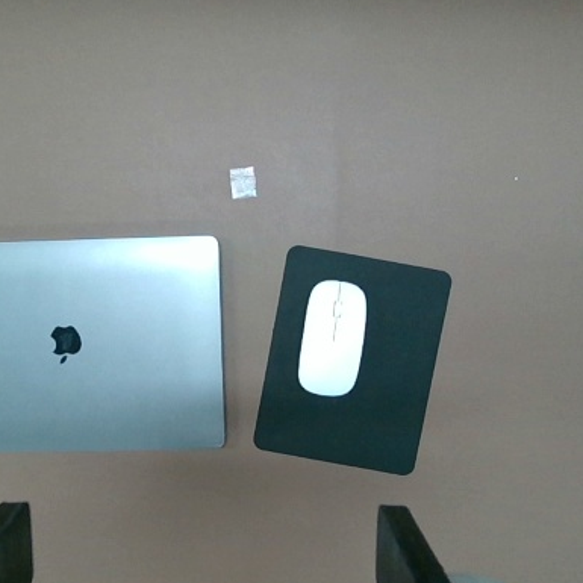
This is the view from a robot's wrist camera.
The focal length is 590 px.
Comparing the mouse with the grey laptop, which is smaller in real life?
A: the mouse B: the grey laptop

A

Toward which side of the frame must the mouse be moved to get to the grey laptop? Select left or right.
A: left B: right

A

